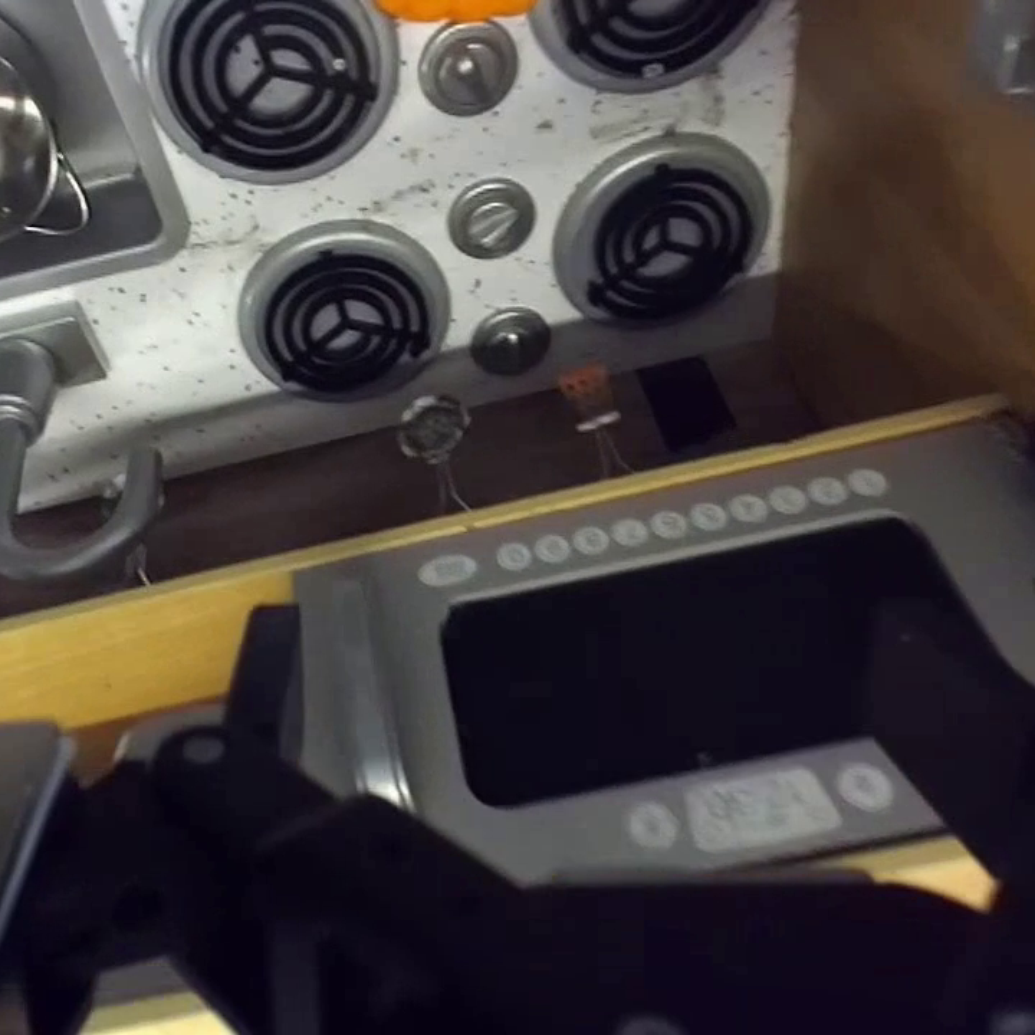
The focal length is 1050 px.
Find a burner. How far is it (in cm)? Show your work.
Pixel: (270, 69)
Opposite edges: (155, 92), (391, 92)
Size in pixels = 391 - 155 = 236 px
Actual size ≈ 11.9 cm
Distance = focal length × actual size / size in pixels = 1050 × 11.9 / 236 = 52.9 cm
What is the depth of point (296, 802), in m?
0.100
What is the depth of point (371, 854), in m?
0.090
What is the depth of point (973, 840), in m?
0.132
